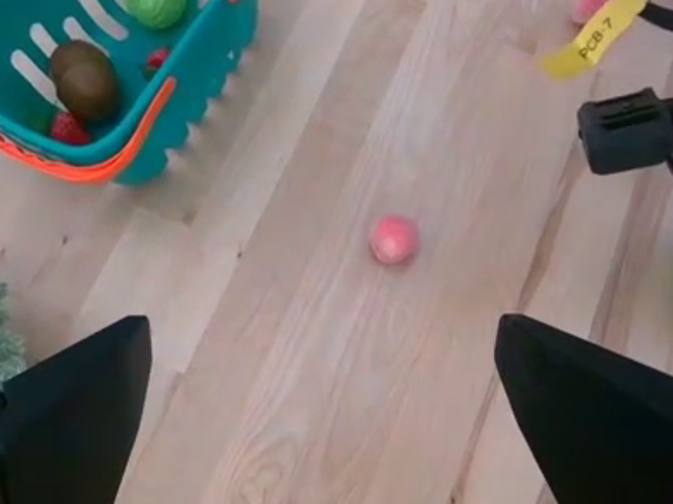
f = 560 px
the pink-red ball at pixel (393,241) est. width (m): 0.033
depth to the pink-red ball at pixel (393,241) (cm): 37.1
